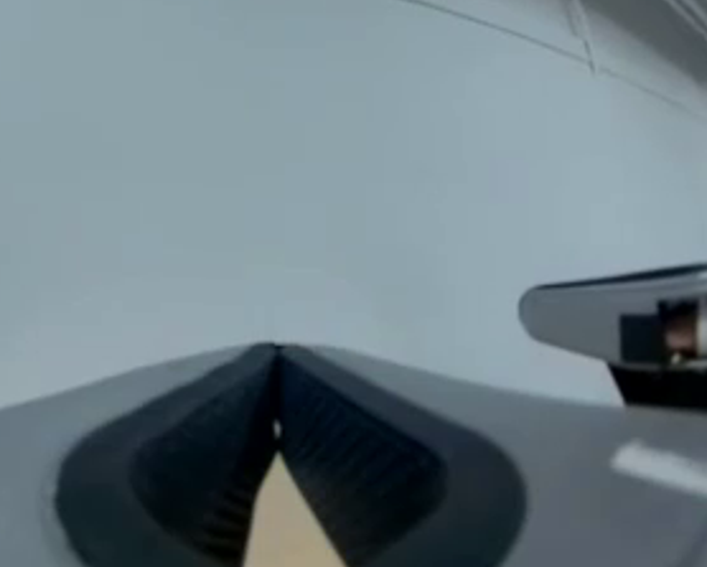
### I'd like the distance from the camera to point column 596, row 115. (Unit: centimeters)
165.9

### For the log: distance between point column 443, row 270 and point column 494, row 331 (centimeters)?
28.5

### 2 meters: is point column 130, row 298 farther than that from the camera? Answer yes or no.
No

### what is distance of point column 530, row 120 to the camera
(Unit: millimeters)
1410

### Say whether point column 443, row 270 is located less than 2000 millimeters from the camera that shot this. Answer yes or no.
Yes

